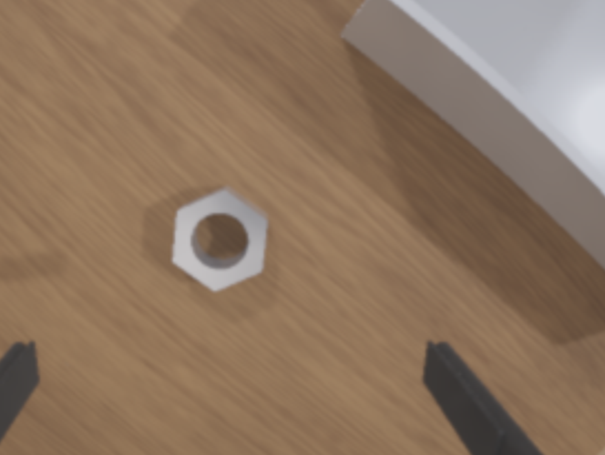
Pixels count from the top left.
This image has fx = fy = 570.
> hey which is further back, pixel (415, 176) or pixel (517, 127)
pixel (415, 176)
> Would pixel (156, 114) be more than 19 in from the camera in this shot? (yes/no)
No
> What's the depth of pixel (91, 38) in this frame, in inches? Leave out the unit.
9.5
